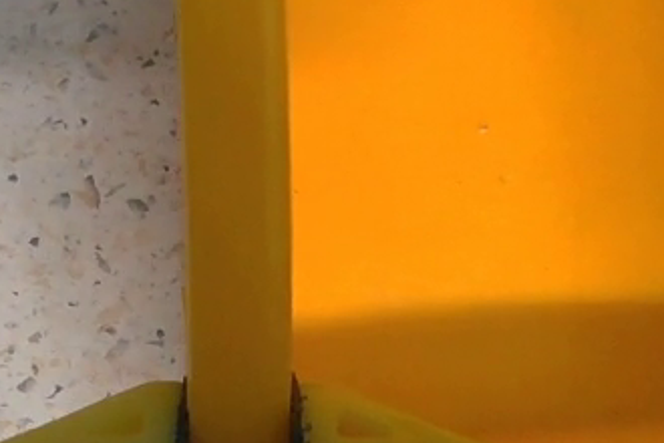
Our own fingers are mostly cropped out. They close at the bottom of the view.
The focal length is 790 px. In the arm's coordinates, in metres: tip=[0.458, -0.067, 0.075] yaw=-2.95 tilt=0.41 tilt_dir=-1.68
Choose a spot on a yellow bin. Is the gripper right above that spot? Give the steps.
Yellow bin: at (230, 59)
Going straight down, the gripper lands at: (239, 425)
Offset right in the image ≈ -0.003 m
Offset up in the image ≈ 0.042 m
Image right, in the arm's axes = (cos(yaw), sin(yaw)) = (cos(-2.95), sin(-2.95)) = (-0.982, -0.190)
Image up, in the arm's axes = (-sin(yaw), cos(yaw)) = (0.190, -0.982)
Move = offset right × image right + offset up × image up = -0.003 × (-0.982, -0.190) + 0.042 × (0.190, -0.982) = (0.011, -0.041) m
Target = tip + move = (0.458, -0.067) + (0.011, -0.041) = (0.469, -0.108) m
Distance to move = √(0.011² + (-0.041)²) = 0.042 m
Lined up (within 0.02 m)? 0.042 ≥ 0.02, so no
